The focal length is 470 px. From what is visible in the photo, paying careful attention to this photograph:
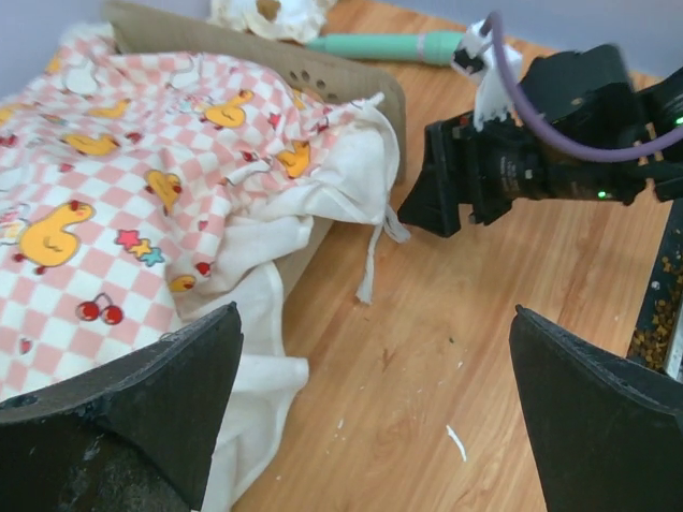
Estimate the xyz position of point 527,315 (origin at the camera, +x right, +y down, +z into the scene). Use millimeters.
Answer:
(54, 17, 130)

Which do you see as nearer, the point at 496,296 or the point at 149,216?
the point at 149,216

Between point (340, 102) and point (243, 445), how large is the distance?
1.084ft

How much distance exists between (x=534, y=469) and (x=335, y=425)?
0.589 feet

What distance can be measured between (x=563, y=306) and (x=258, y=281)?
0.30 metres

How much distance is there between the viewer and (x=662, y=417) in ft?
0.22

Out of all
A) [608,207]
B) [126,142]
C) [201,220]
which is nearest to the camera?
[201,220]

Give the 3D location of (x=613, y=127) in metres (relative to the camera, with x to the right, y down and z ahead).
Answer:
(0.179, -0.085, 0.291)

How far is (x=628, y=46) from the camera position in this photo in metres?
0.62

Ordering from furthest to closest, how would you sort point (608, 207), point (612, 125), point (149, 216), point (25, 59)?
point (25, 59) → point (608, 207) → point (149, 216) → point (612, 125)

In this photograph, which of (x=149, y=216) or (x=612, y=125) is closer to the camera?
(x=612, y=125)

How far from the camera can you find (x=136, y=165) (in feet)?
1.17

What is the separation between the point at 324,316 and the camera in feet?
1.59

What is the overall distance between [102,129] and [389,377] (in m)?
0.35

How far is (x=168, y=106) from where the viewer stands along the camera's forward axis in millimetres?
451

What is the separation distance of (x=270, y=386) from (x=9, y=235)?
0.647ft

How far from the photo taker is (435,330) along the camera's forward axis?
1.511ft

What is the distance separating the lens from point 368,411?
431mm

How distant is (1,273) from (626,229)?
1.835 feet

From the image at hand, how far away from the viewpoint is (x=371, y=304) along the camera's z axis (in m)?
0.48

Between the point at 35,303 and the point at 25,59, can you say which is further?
the point at 25,59

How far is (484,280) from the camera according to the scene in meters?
0.48

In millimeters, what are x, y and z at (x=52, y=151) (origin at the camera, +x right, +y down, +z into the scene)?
(-220, -79, 371)
